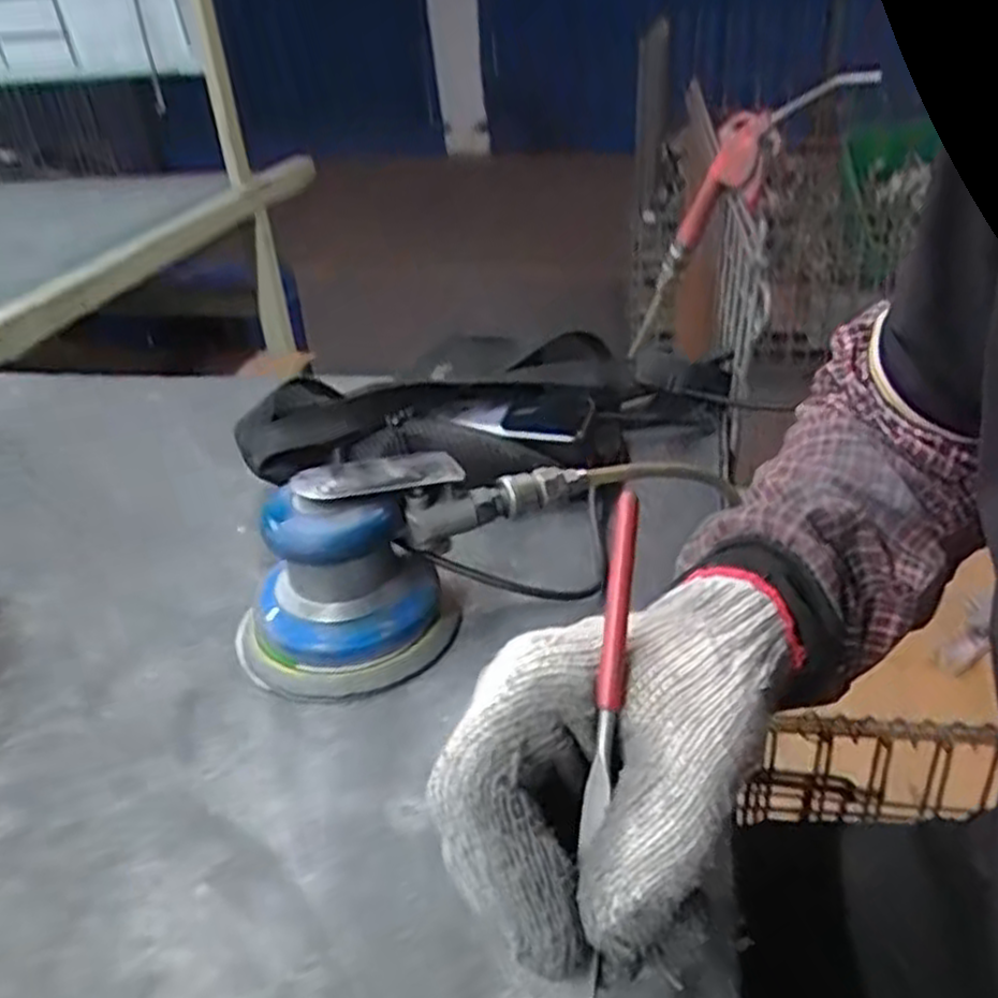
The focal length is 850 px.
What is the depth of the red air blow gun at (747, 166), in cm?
72.1
